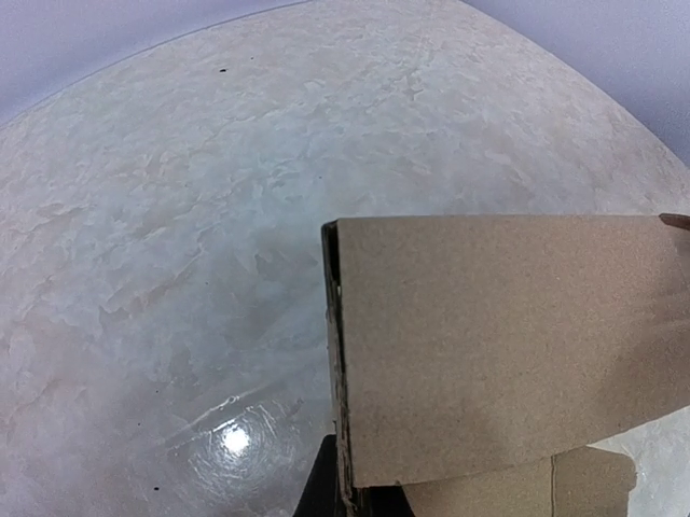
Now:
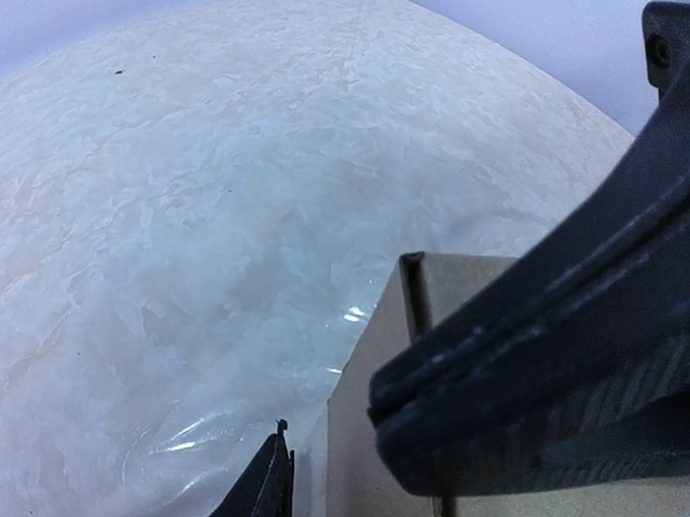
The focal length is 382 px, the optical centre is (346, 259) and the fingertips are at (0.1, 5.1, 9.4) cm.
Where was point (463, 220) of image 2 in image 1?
[492, 211]
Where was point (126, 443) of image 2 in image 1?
[238, 343]
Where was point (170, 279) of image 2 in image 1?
[276, 237]
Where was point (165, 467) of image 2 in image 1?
[265, 361]
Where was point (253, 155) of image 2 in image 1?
[338, 151]
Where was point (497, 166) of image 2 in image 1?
[528, 170]
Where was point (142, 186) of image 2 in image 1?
[253, 169]
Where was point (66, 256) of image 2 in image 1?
[195, 216]
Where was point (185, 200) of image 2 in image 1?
[287, 182]
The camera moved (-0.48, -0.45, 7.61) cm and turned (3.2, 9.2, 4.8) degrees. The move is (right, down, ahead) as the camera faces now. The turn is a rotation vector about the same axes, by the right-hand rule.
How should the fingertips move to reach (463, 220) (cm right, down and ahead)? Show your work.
Match in image 1: (492, 211)
Lens distortion: too large to triangulate
Estimated depth ~ 21.7 cm
Right of the camera ~ 6.9 cm
Down from the camera ~ -2.3 cm
Offset = (right, down, depth) - fingertips = (6.9, -2.3, 21.7) - (0.1, 5.1, 9.4) = (6.8, -7.4, 12.3) cm
Between the fingers? no
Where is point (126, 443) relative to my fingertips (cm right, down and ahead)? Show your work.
Match in image 1: (238, 343)
Lens distortion: too large to triangulate
Estimated depth ~ 11.7 cm
Right of the camera ~ -8.4 cm
Down from the camera ~ 7.0 cm
Offset = (right, down, depth) - fingertips = (-8.4, 7.0, 11.7) - (0.1, 5.1, 9.4) = (-8.5, 1.9, 2.3) cm
Between the fingers? no
